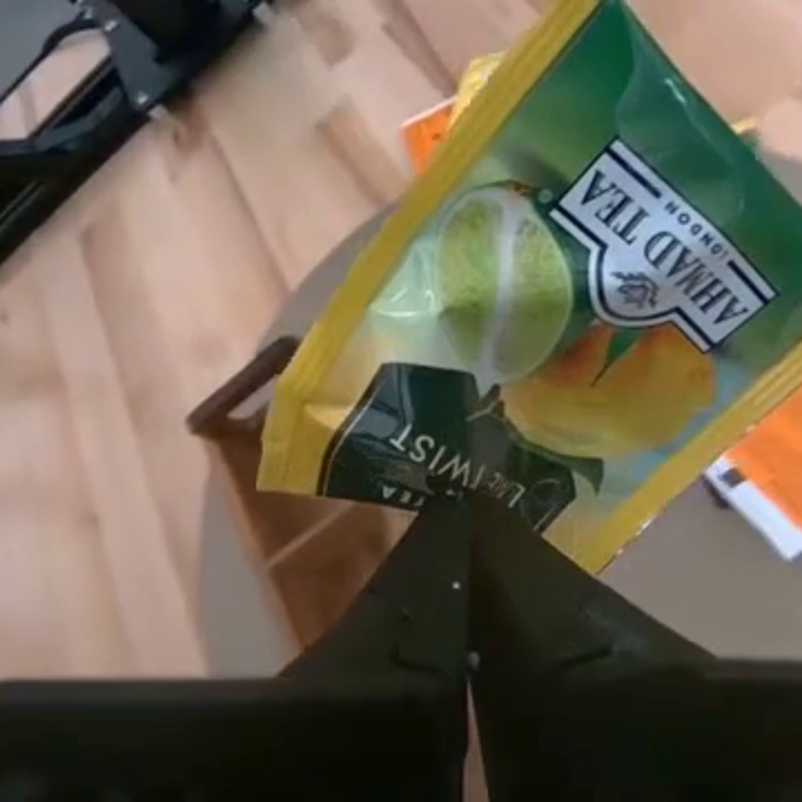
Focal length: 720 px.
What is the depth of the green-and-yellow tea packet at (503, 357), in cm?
9.7
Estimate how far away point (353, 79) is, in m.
0.457
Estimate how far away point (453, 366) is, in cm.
10.0
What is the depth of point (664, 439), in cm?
10.5
